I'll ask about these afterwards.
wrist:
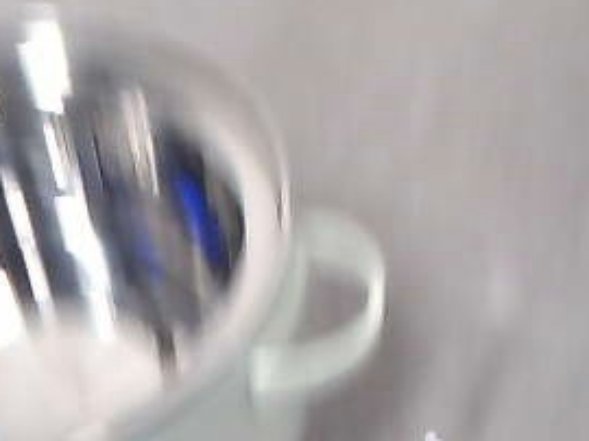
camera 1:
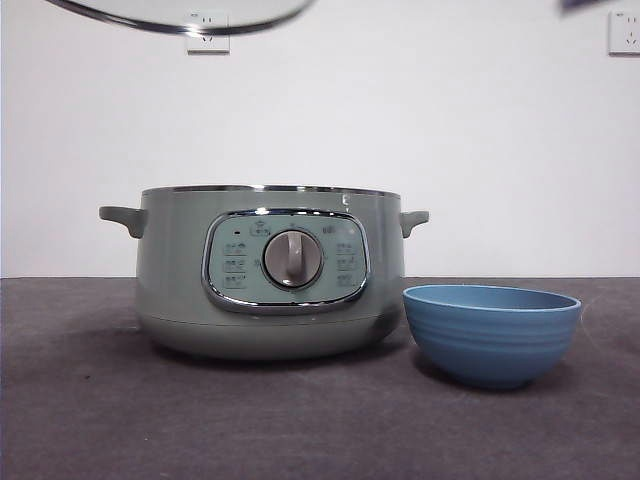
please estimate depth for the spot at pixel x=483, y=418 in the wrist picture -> The camera is 45.5 cm from the spot at pixel x=483, y=418 in the wrist picture.
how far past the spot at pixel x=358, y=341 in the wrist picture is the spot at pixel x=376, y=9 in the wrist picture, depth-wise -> Roughly 36.7 cm.
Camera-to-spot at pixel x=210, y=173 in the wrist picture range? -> About 39.1 cm.
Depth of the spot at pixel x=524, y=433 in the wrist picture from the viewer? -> 44.9 cm from the camera.
